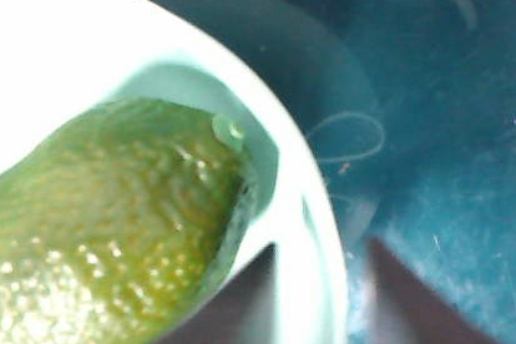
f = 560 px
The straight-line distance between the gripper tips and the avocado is 49 millimetres.
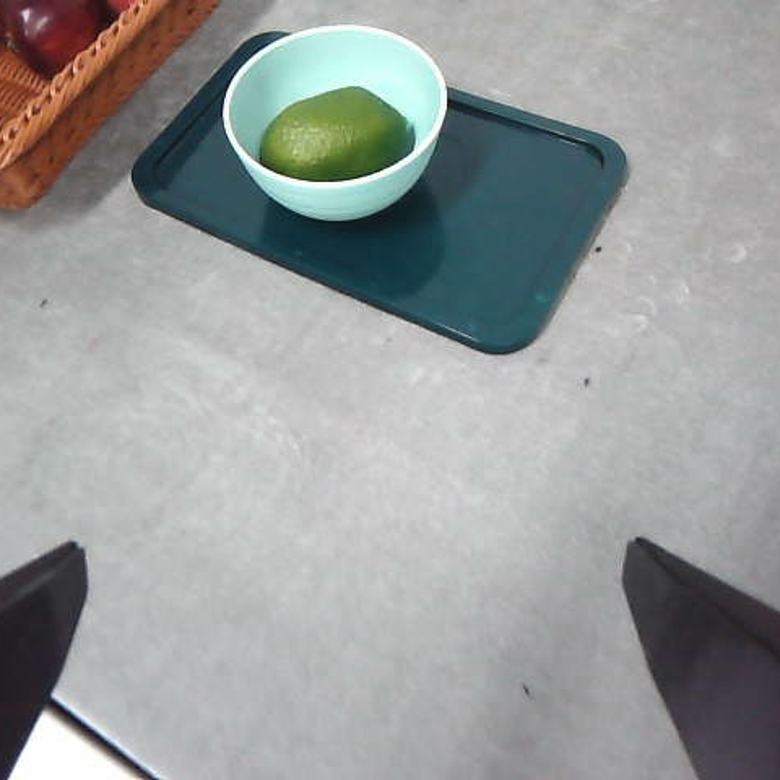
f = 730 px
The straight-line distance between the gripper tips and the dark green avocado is 315 millimetres.
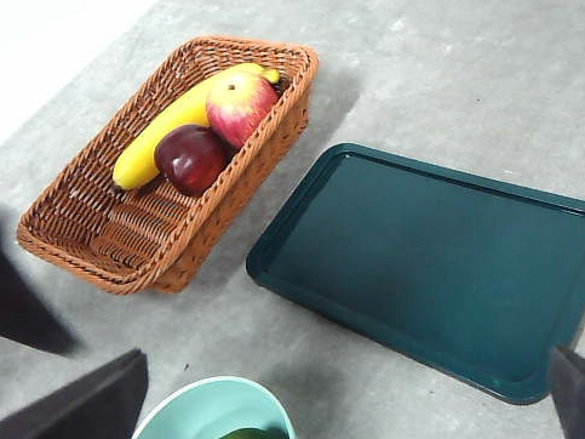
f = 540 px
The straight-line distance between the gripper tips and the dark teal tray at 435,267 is 306 millimetres.
